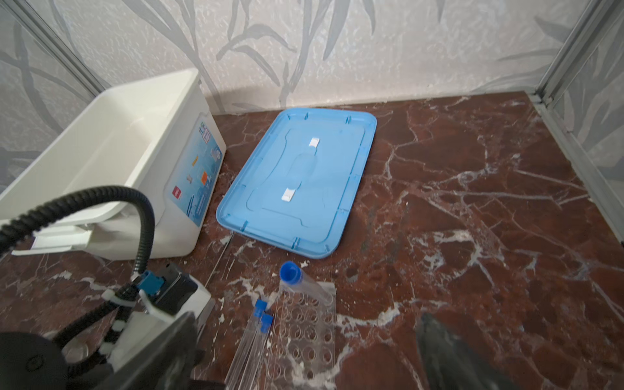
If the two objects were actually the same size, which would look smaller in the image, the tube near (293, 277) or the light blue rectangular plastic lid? the light blue rectangular plastic lid
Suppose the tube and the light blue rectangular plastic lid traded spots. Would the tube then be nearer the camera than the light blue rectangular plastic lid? no
